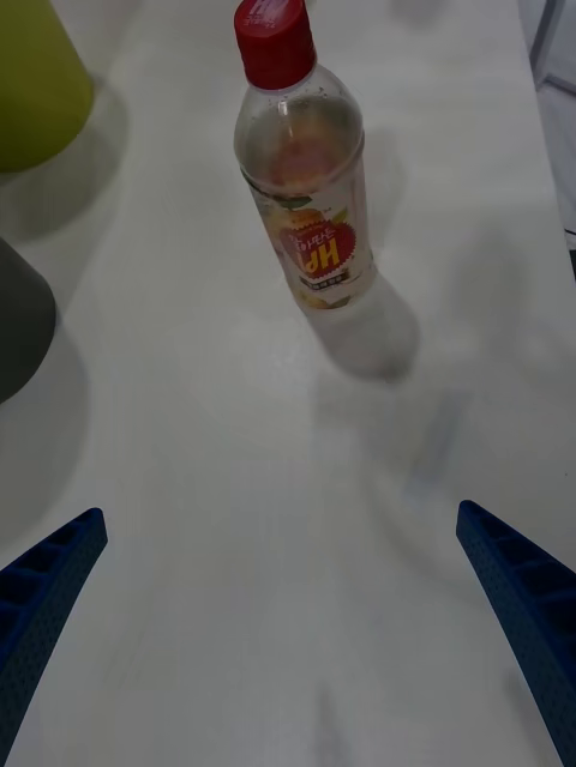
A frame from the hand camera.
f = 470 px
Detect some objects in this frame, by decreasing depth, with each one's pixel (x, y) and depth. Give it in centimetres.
- yellow-green cup: [47, 94]; 44.3 cm
- plastic bottle with red cap: [299, 136]; 21.9 cm

